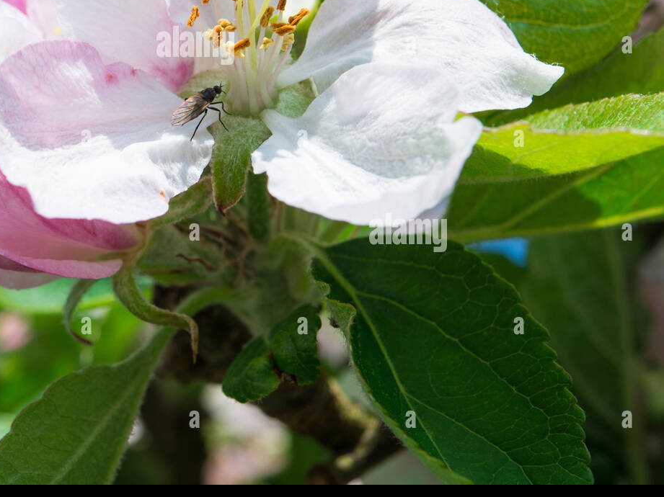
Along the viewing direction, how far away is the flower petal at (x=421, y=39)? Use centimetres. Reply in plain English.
Around 12.3 centimeters.
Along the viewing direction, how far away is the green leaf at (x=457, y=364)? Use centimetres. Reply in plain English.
Around 12.7 centimeters.
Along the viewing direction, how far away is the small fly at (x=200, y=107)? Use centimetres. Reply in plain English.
Around 13.1 centimeters.
